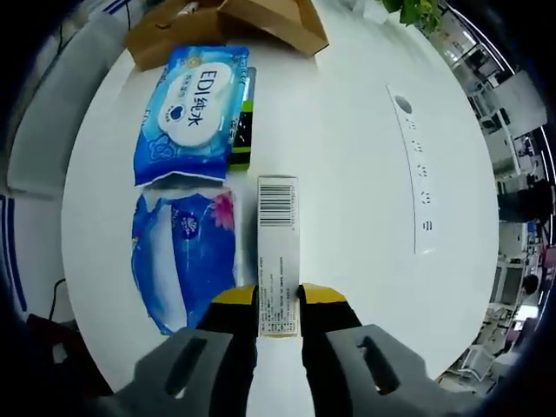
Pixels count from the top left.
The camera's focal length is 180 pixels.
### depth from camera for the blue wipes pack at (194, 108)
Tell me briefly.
Around 14.8 centimetres.

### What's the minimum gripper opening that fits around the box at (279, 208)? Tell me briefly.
Maybe 2.7 centimetres.

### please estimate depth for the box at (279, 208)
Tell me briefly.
Around 12.0 centimetres.

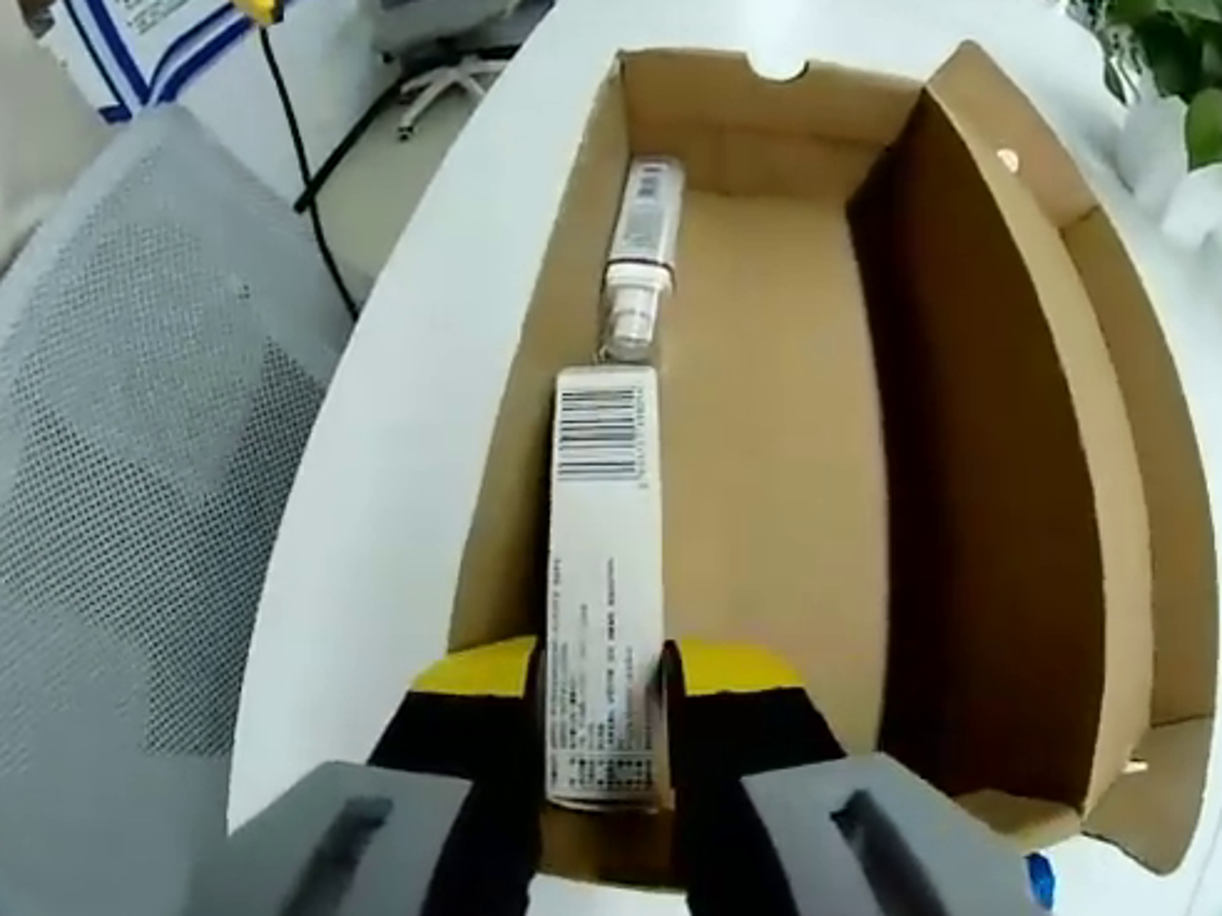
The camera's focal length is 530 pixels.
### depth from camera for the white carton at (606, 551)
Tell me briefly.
Around 12.5 centimetres.

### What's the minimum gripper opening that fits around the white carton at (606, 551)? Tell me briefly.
Maybe 2.7 centimetres.

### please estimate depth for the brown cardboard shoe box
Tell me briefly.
Around 16.8 centimetres.

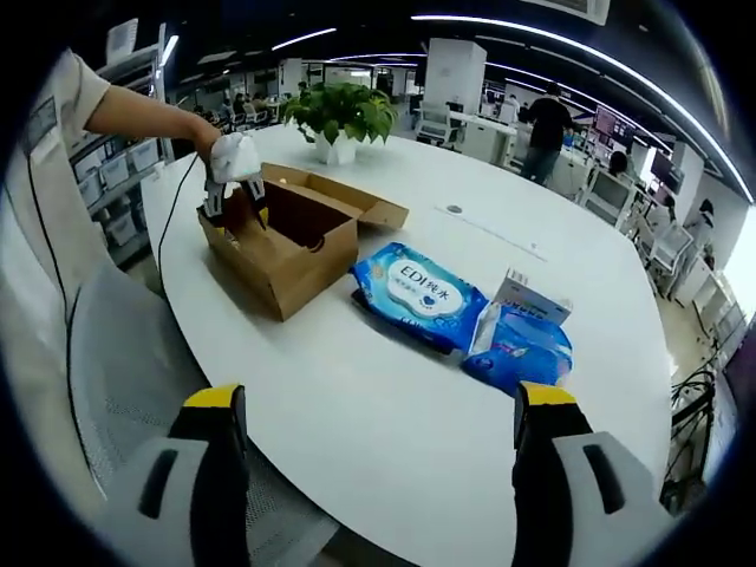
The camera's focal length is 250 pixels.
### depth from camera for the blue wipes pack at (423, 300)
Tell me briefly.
Around 31.2 centimetres.

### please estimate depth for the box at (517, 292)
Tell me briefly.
Around 31.4 centimetres.

